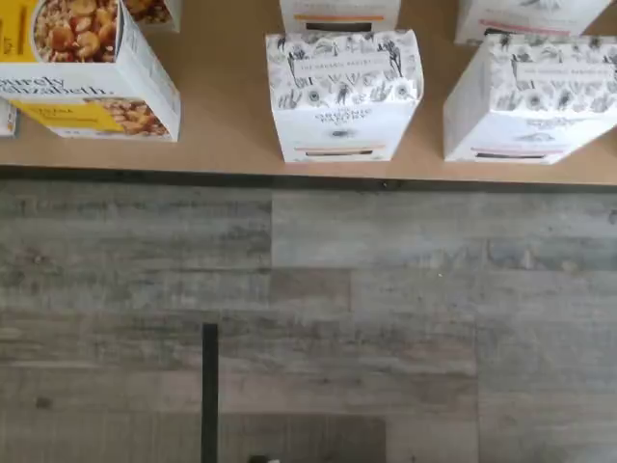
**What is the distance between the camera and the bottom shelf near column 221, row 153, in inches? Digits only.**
25.7

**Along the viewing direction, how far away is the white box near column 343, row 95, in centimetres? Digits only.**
47.0

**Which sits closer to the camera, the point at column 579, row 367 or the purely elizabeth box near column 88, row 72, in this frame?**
purely elizabeth box near column 88, row 72

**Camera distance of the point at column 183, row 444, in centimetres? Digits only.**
68.6

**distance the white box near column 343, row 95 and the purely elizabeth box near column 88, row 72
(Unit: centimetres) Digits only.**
20.6

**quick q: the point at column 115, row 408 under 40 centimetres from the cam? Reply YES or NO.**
NO

